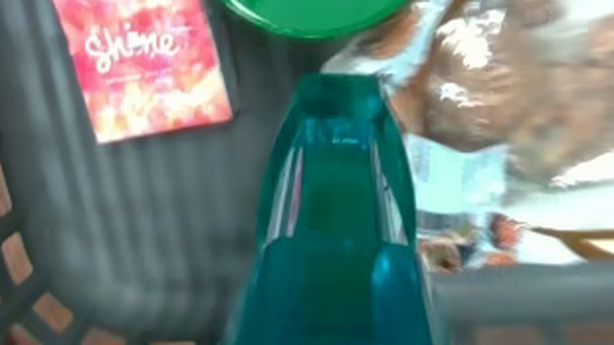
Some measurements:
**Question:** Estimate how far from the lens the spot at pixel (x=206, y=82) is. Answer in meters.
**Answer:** Roughly 0.226 m

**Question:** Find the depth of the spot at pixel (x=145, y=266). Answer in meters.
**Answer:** Roughly 0.283 m

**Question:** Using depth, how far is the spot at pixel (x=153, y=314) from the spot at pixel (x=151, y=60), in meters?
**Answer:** Roughly 0.120 m

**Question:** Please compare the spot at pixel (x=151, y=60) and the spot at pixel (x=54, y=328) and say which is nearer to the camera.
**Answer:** The spot at pixel (x=151, y=60)

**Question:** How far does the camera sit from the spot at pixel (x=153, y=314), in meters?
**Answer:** Roughly 0.287 m

